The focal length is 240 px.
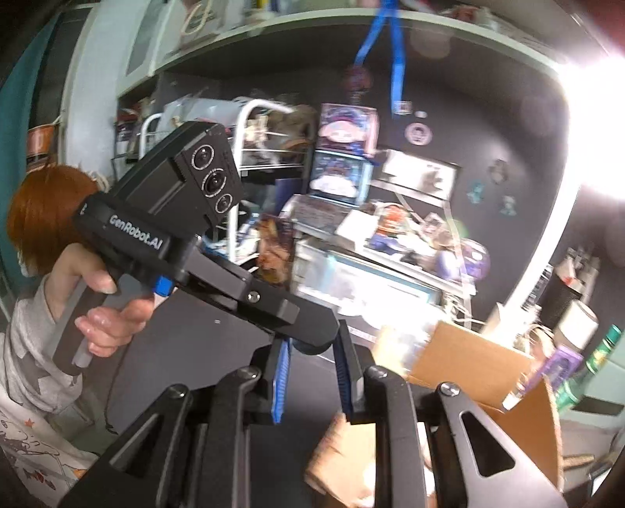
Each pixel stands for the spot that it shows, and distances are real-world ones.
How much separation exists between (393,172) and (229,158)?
43.0 cm

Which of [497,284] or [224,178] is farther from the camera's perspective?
[497,284]

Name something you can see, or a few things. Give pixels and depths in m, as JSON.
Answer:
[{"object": "cluttered shelf", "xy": [391, 250], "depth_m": 0.380}]

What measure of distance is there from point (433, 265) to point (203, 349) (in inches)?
15.59

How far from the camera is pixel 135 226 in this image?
7.0 centimetres

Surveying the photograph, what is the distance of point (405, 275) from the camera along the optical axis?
1.208 ft

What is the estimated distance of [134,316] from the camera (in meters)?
0.11

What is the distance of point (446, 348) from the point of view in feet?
0.67

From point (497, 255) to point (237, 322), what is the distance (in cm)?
56.1

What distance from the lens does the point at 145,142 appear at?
43.8cm

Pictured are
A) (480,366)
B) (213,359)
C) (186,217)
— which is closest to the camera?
(186,217)

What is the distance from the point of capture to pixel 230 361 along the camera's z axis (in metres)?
0.33

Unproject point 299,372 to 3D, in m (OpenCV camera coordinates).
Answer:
(-0.019, 0.165, 0.339)

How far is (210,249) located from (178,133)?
36.3cm

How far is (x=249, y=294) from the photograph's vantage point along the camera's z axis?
96 millimetres

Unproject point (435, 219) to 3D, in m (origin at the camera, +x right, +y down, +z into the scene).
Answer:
(0.254, -0.093, 0.442)

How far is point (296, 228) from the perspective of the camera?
17.80 inches

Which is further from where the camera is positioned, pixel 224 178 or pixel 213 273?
pixel 224 178
